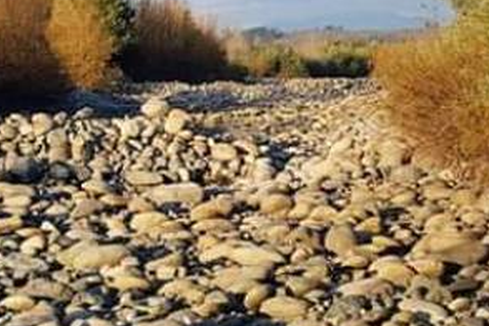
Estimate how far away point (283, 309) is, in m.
5.594
